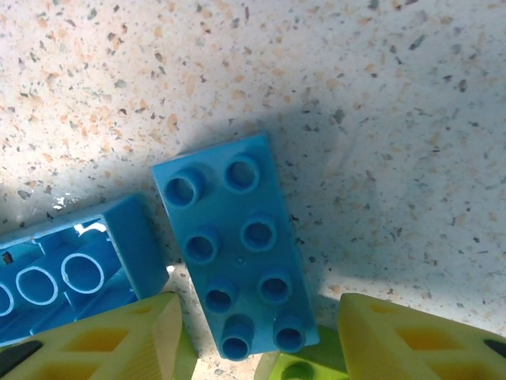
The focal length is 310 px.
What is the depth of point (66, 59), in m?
0.095
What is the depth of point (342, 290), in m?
0.107
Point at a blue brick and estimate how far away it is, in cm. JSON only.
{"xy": [222, 195], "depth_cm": 8.1}
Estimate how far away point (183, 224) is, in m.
0.083
